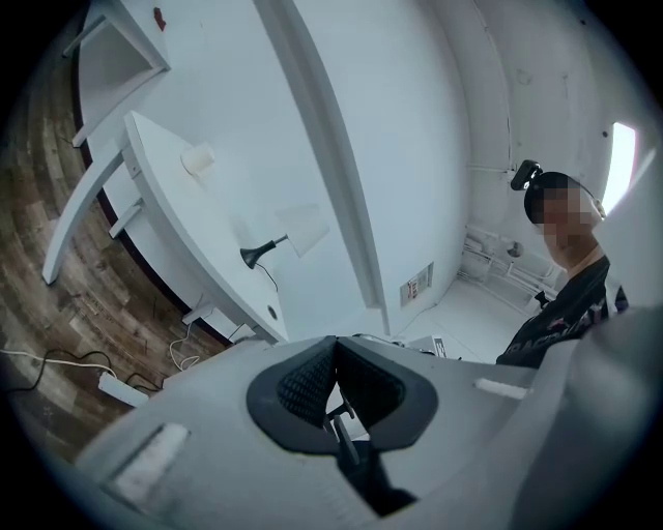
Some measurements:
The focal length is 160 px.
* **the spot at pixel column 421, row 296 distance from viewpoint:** 70.0 inches.
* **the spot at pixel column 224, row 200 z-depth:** 24.9 inches.
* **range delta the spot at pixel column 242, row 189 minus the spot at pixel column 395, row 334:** -45.4 inches.
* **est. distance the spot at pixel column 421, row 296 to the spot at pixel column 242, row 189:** 81.2 inches.
